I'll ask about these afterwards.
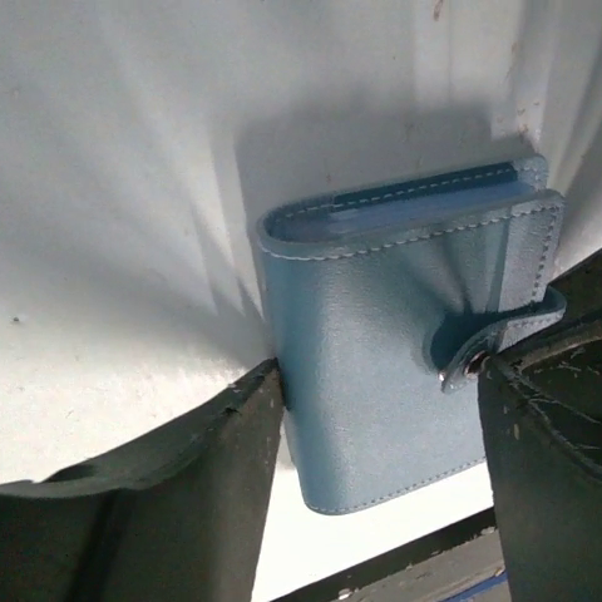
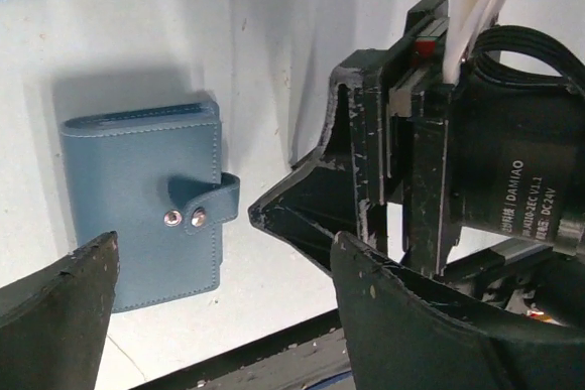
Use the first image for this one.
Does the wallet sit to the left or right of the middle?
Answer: right
